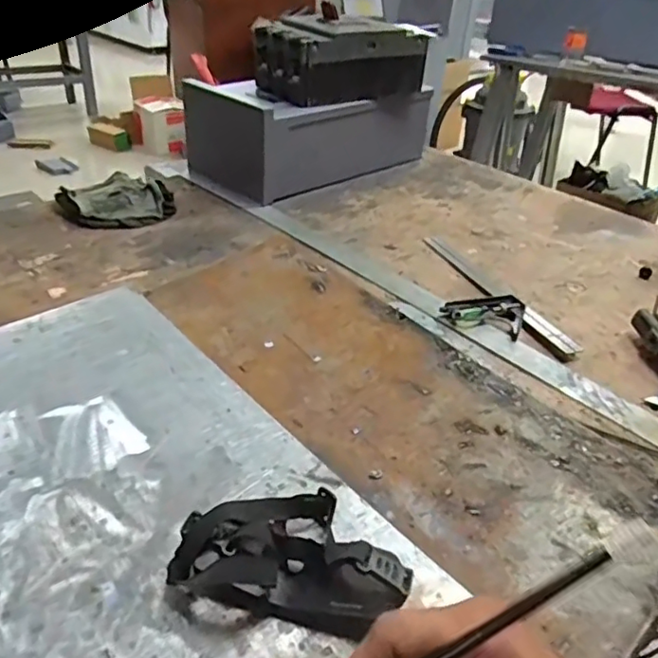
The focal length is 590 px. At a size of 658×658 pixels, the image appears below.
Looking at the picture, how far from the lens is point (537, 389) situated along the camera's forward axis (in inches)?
22.50

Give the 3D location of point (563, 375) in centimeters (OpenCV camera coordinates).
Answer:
(23.7, 4.7, 59.1)

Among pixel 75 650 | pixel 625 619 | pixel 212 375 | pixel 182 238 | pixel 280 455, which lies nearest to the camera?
pixel 75 650

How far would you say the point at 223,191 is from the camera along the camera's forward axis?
95.2cm

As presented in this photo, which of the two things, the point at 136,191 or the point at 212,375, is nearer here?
the point at 212,375

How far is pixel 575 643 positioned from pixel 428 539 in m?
0.11

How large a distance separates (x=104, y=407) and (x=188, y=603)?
0.19 meters

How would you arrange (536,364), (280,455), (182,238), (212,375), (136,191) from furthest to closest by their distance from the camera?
(136,191), (182,238), (536,364), (212,375), (280,455)

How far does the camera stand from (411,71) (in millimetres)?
999

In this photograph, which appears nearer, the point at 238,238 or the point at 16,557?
the point at 16,557

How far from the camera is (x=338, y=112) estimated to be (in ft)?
3.16

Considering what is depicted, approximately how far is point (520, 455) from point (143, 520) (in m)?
0.30

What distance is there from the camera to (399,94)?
1.02 meters

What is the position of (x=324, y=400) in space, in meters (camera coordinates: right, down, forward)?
(-0.004, 0.064, 0.522)

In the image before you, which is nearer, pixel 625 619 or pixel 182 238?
pixel 625 619

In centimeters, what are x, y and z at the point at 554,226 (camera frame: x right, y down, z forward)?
(35.2, -16.1, 91.2)

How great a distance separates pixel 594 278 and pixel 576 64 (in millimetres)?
893

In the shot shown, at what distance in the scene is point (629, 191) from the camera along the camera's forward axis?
2.08 metres

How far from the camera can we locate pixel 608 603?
0.38 meters

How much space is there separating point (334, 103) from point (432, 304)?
454 mm

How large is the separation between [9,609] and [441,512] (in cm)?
28.8

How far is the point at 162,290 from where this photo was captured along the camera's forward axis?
64.1 centimetres

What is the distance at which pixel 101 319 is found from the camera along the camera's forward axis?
586 millimetres
